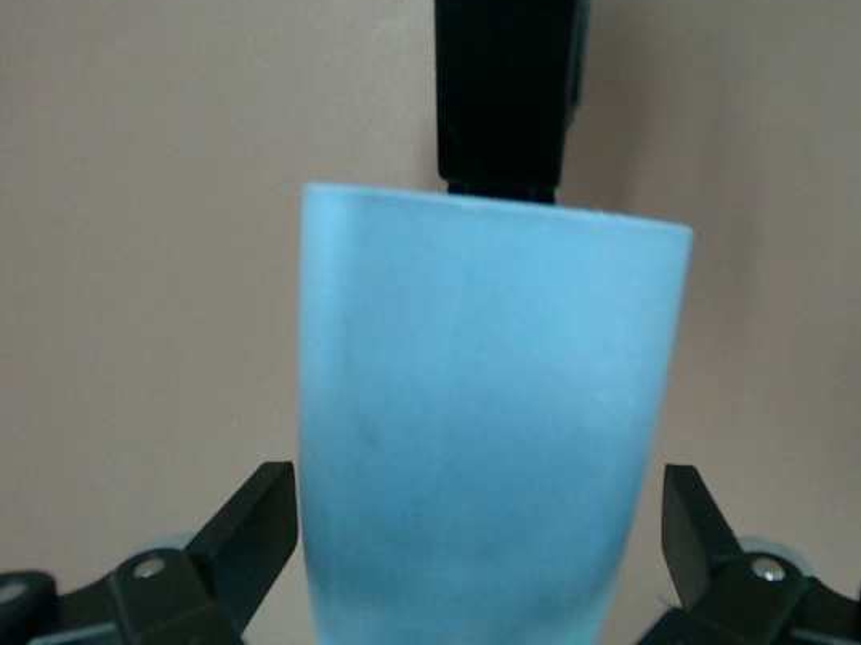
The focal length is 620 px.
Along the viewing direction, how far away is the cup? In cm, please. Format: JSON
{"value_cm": 11.9}

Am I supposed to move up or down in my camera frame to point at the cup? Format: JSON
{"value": "up"}

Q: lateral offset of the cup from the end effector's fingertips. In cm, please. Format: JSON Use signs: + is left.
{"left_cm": -0.4}

